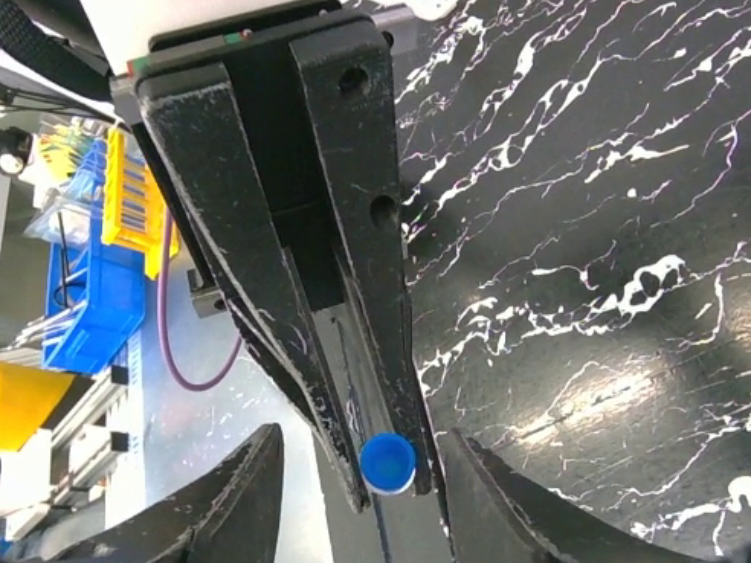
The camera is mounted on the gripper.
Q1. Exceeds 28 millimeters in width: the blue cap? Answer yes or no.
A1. No

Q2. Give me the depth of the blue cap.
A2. 138 millimeters or so.

